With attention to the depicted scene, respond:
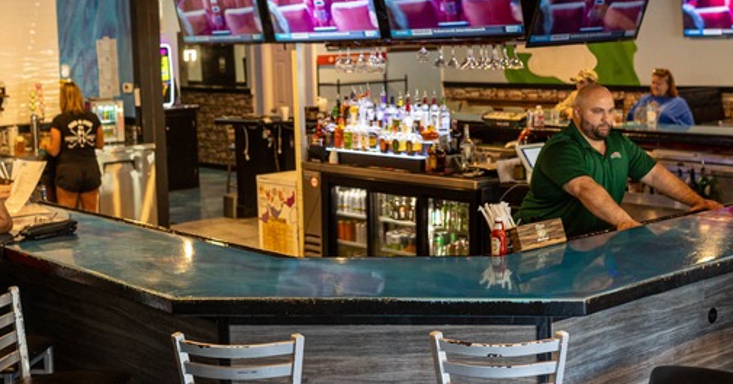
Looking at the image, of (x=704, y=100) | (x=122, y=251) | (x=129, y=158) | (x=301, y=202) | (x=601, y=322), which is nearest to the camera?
(x=601, y=322)

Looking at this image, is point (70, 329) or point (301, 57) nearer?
point (70, 329)

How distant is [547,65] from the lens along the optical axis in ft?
50.3

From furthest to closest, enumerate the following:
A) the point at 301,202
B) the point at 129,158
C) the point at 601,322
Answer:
the point at 129,158
the point at 301,202
the point at 601,322

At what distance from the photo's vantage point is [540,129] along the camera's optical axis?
8990 mm

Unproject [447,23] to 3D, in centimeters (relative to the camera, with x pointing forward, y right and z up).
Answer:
(706, 51, 106)

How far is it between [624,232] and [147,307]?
6.89 feet

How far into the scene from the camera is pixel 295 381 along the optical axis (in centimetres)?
350

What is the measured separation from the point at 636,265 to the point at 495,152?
404 centimetres

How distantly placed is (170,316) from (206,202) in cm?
953

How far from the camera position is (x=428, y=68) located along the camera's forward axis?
14443 mm

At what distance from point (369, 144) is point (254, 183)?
419 centimetres

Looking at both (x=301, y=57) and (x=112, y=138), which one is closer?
(x=301, y=57)

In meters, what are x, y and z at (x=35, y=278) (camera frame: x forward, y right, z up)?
(5.51, -1.61, -0.42)

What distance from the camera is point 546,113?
33.1ft

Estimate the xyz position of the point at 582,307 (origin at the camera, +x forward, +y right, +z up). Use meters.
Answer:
(3.78, 0.72, -0.39)

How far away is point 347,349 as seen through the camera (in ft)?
13.4

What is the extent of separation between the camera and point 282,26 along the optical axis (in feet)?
27.2

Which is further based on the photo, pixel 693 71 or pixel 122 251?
pixel 693 71

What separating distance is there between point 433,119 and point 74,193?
351 cm

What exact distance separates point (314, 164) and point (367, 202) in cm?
72

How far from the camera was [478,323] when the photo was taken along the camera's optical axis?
3.97 metres

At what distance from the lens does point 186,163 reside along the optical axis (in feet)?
49.4
